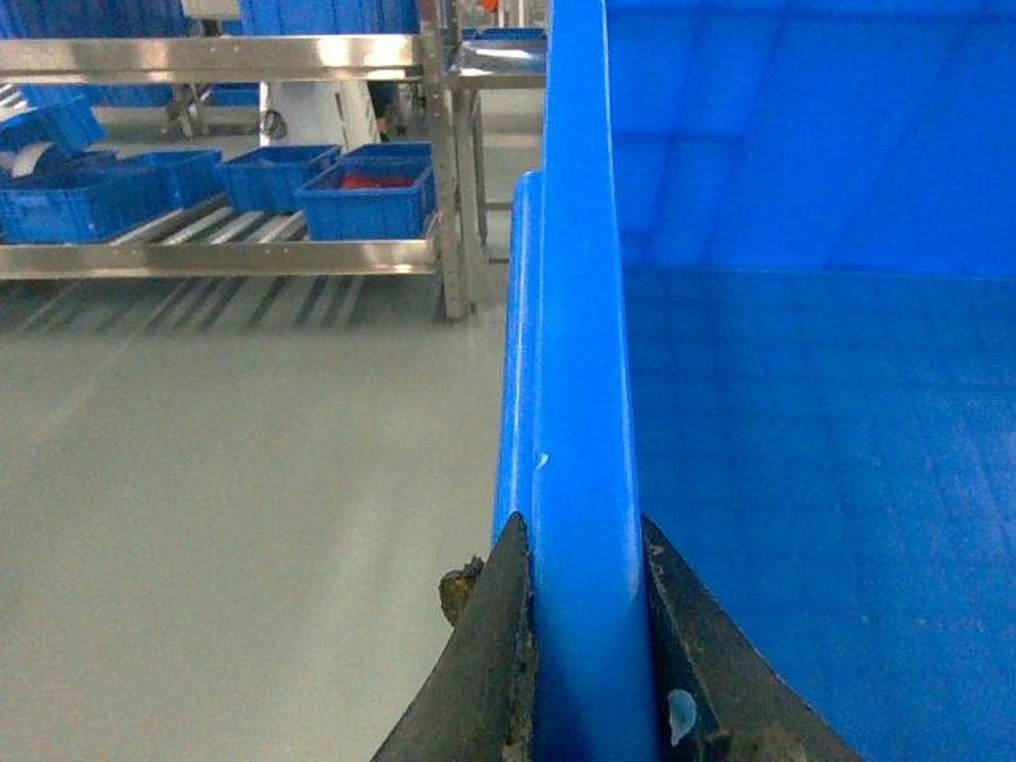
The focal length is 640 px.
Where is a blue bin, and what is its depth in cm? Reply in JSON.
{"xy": [386, 213], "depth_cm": 169.5}
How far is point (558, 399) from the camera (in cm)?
10.2
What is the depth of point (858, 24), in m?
0.212
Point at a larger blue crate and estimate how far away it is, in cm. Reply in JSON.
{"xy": [86, 205], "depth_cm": 172.9}
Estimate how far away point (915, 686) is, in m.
0.222
